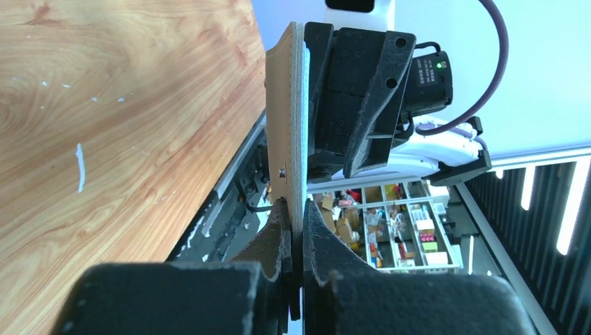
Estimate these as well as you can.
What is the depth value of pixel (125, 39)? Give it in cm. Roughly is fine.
Somewhere near 26 cm.
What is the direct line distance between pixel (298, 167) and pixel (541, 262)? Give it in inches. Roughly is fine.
About 176 in apart.
